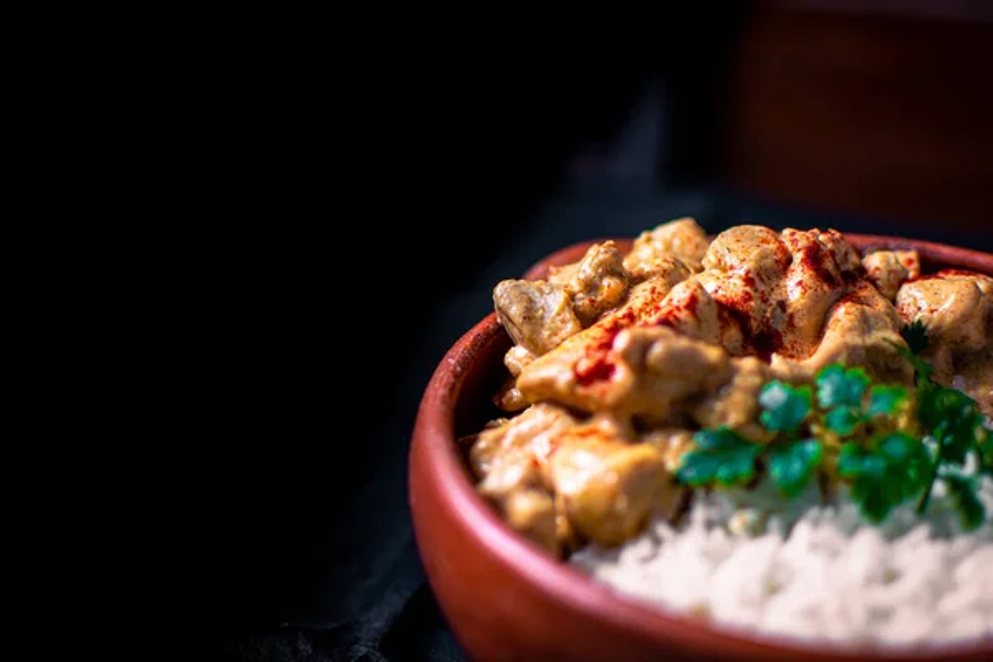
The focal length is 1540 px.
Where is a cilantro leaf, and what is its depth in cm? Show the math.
Pixel: (884, 472)
Opposite edges: (851, 489), (927, 452)
Apparent size = √((927 − 851)² + (489 − 452)²) = 85 px
Real size ≈ 1.7 cm
Distance = focal length × real size / apparent size = 1540 × 1.7 / 85 = 30.8 cm
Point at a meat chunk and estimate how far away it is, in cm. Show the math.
Pixel: (629, 374)
Opposite edges: (518, 384), (729, 364)
Apparent size = √((729 − 518)² + (384 − 364)²) = 212 px
Real size ≈ 4.4 cm
Distance = focal length × real size / apparent size = 1540 × 4.4 / 212 = 32.0 cm
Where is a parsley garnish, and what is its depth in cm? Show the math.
Pixel: (858, 441)
Opposite edges: (695, 444), (990, 434)
Apparent size = √((990 − 695)² + (444 − 434)²) = 295 px
Real size ≈ 6.0 cm
Distance = focal length × real size / apparent size = 1540 × 6.0 / 295 = 31.3 cm
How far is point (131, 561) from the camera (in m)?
0.416
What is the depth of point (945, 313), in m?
0.361
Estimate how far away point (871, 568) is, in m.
0.302
